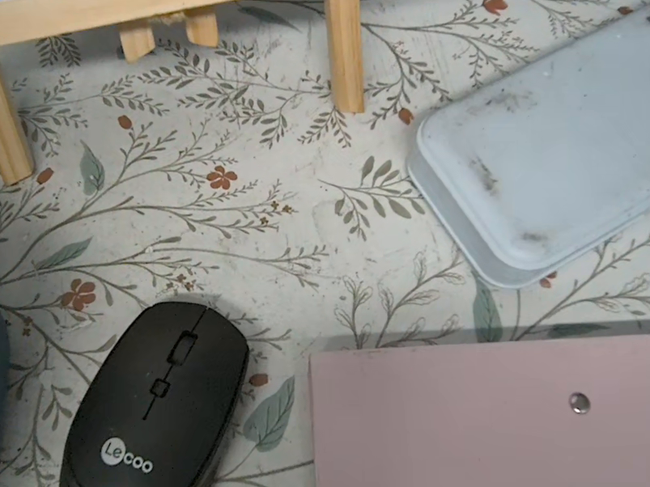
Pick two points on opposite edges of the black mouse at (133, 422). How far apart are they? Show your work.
Physical span ≈ 5.7 cm
Edges: (80, 406), (219, 448)
Span in pixels = sqrt((219 - 80)^2 + (448 - 406)^2) = 145 px
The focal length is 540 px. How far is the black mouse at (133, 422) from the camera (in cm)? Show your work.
Depth = focal length * physical span / span in pixels = 540 * 5.7 / 145 = 21.2 cm
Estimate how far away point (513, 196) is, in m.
0.250
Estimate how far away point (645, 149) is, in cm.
26.1
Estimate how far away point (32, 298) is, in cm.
26.2
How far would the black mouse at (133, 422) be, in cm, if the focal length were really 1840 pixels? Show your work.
Depth = focal length * physical span / span in pixels = 1840 * 5.7 / 145 = 72.3 cm
